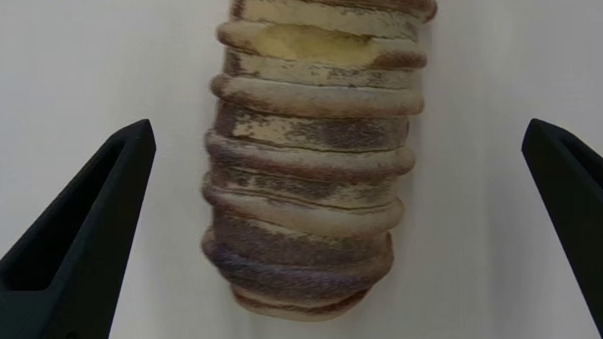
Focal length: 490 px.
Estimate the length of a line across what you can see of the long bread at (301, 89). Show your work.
Actual span ≈ 6.4 cm
Endpoints: (215, 77), (422, 106)
Apparent span = √((422 − 215)² + (106 − 77)²) = 209 px
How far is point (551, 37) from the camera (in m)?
0.18
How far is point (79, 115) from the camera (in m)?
0.18
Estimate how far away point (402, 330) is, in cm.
20.8
